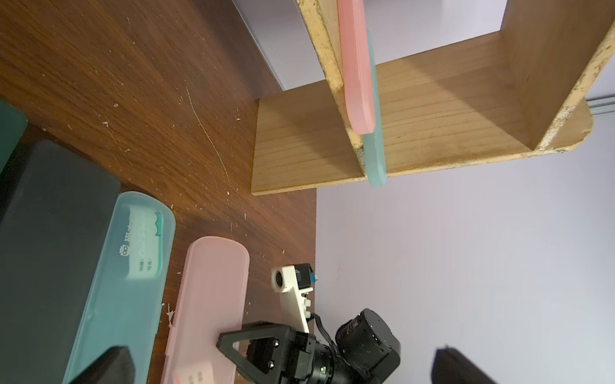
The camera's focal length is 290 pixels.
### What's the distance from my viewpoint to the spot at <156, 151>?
323 millimeters

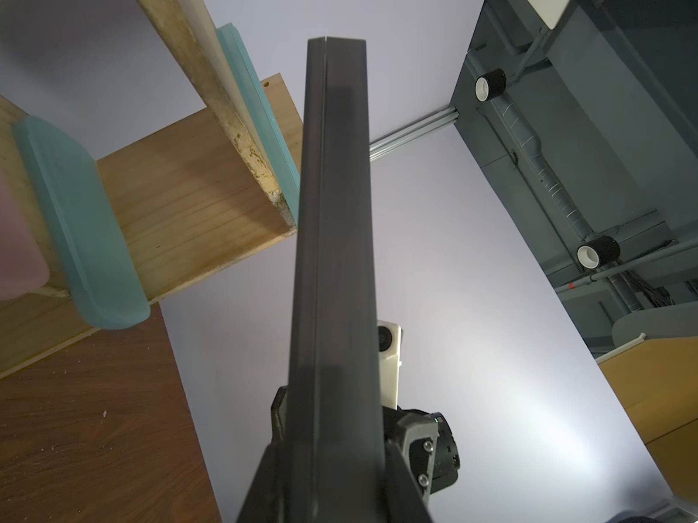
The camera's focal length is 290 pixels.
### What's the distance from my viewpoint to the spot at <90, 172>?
347 millimeters

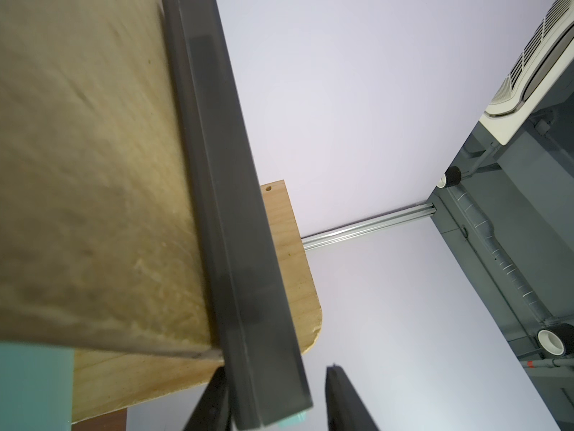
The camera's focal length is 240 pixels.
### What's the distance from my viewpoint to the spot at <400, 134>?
513 millimeters

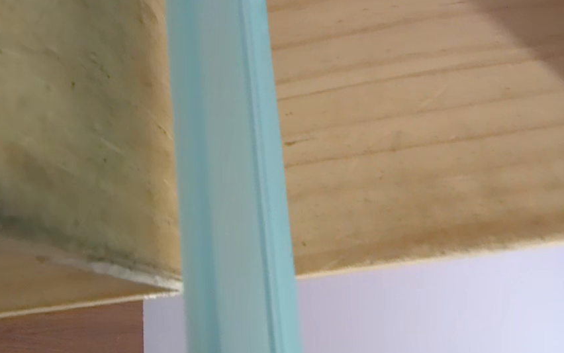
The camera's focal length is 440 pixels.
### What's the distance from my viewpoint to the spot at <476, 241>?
175 millimeters

